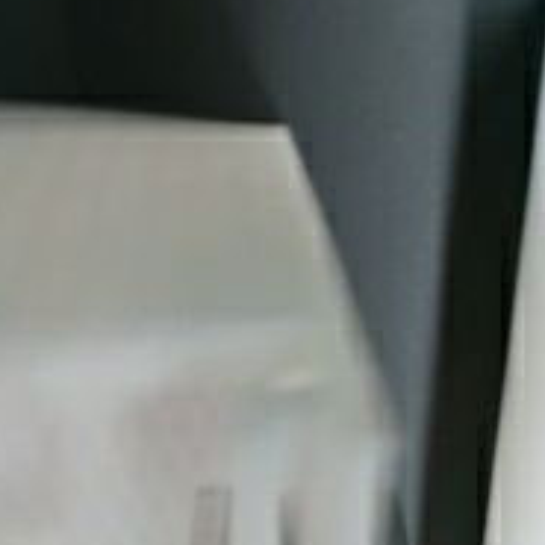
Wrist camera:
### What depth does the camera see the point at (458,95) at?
3.8 inches

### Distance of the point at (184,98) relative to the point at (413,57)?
1.8 inches

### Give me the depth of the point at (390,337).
4.3 inches

